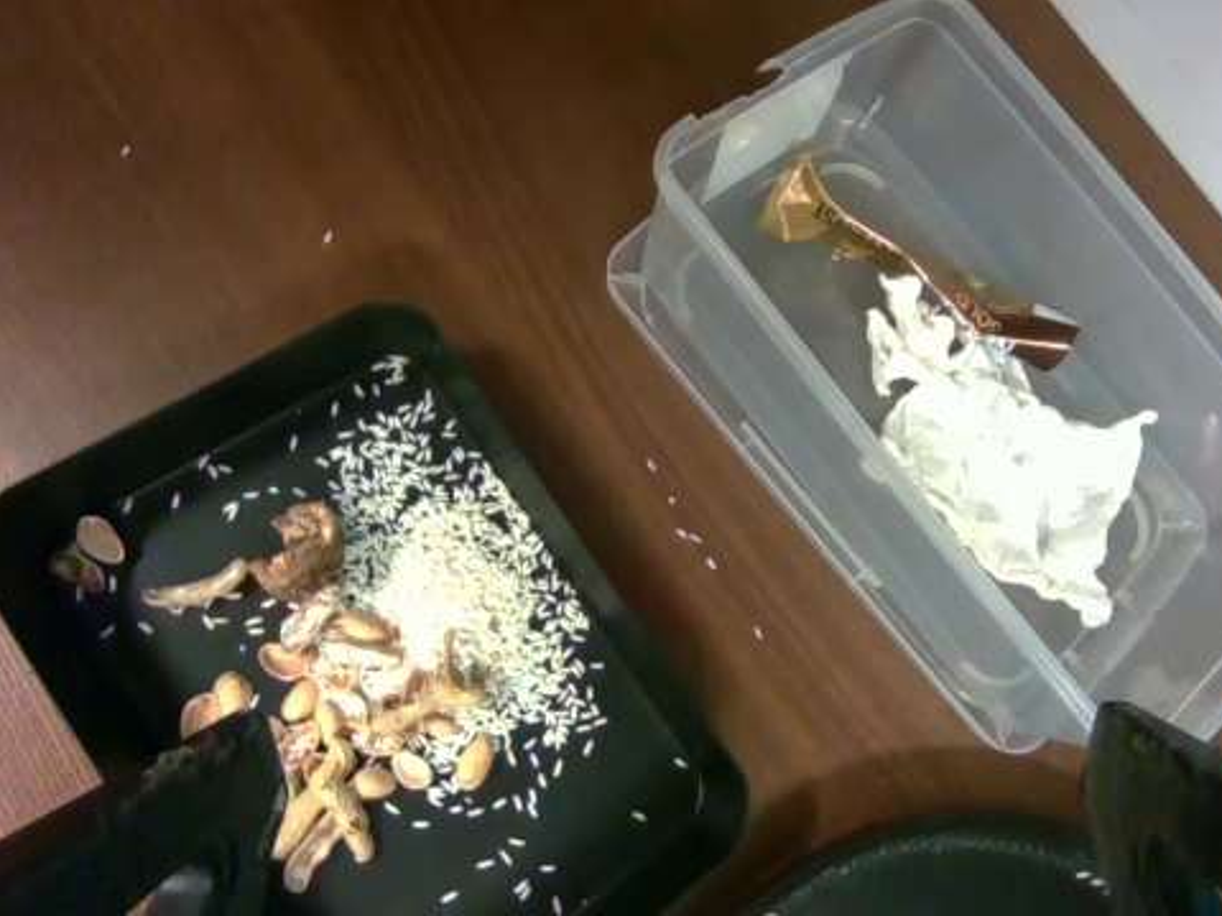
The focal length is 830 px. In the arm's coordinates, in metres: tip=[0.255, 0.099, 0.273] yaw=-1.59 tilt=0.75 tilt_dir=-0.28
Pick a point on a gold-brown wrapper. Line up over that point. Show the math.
Gold-brown wrapper: at (804, 215)
Going straight down, the gripper lands at: (534, 702)
Gap right in the image ≈ 0.120 m
Gap up in the image ≈ 0.240 m
Image right, in the arm's axes = (cos(yaw), sin(yaw)) = (cos(-1.59), sin(-1.59)) = (-0.019, -1.000)
Image up, in the arm's axes = (-sin(yaw), cos(yaw)) = (1.000, -0.019)
Move = gap right × image right + gap up × image up = 0.120 × (-0.019, -1.000) + 0.240 × (1.000, -0.019) = (0.238, -0.125) m
New position = tip + move = (0.255, 0.099) + (0.238, -0.125) = (0.493, -0.026) m
Length of the move = √(0.238² + (-0.125)²) = 0.269 m
Lined up to begin with (within 0.02 m)? 0.269 ≥ 0.02, so no
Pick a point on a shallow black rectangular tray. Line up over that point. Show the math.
Shallow black rectangular tray: at (118, 672)
Going straight down, the gripper lands at: (534, 702)
Gap right in the image ≈ -0.164 m
Gap up in the image ≈ 0.009 m
Image right, in the arm's axes = (cos(yaw), sin(yaw)) = (cos(-1.59), sin(-1.59)) = (-0.019, -1.000)
Image up, in the arm's axes = (-sin(yaw), cos(yaw)) = (1.000, -0.019)
Move = gap right × image right + gap up × image up = -0.164 × (-0.019, -1.000) + 0.009 × (1.000, -0.019) = (0.012, 0.164) m
New position = tip + move = (0.255, 0.099) + (0.012, 0.164) = (0.267, 0.263) m
Length of the move = √(0.012² + 0.164²) = 0.164 m
Lined up to begin with (within 0.02 m)? 0.164 ≥ 0.02, so no
